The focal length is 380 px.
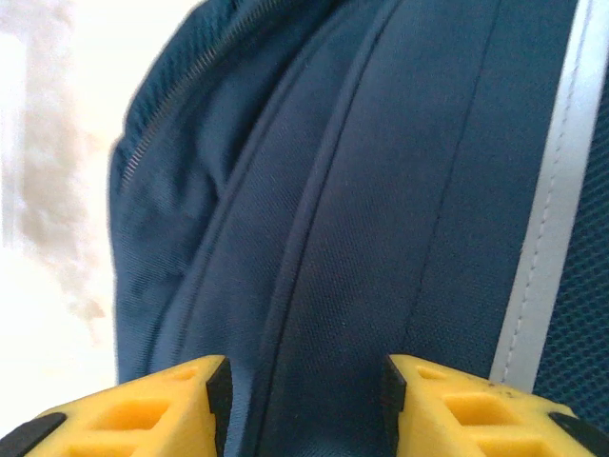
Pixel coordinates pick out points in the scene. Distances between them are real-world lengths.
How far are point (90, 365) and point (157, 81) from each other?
0.16 metres

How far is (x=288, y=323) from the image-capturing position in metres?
0.10

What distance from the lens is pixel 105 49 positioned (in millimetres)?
212

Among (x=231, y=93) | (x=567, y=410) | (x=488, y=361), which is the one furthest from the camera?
(x=231, y=93)

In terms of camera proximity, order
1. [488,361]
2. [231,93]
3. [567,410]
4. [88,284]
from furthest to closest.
1. [88,284]
2. [231,93]
3. [488,361]
4. [567,410]

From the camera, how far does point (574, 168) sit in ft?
0.34

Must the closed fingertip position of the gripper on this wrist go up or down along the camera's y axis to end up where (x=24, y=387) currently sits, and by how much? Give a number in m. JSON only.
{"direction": "down", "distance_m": 0.054}

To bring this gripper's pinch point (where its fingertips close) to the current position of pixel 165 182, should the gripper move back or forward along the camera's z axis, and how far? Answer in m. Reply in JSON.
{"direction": "forward", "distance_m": 0.043}

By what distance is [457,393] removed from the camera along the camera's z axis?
2.76 inches

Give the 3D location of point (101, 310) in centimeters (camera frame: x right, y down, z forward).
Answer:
(-11.5, 4.4, 21.0)

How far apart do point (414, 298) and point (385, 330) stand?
0.01 metres

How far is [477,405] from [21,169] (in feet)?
0.85

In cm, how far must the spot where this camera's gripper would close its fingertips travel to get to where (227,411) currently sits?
2.2

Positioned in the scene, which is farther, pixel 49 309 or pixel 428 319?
pixel 49 309

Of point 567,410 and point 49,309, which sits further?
point 49,309

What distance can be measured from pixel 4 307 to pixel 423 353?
0.24 meters

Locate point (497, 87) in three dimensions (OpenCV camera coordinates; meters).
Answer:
(0.058, -0.044, 0.112)

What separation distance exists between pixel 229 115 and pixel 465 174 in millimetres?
84

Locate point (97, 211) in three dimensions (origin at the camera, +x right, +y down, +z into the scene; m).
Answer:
(-0.117, -0.012, 0.211)

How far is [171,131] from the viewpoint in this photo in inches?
5.41

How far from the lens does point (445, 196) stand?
0.358 feet

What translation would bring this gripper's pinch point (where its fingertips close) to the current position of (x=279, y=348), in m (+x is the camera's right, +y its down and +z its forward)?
(-0.008, -0.003, 0.010)

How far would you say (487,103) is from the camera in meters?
0.11

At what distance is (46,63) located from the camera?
21.7 cm

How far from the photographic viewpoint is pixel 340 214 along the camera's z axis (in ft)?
0.36

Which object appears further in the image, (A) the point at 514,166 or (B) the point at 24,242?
(B) the point at 24,242

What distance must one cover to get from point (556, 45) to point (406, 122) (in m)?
0.05
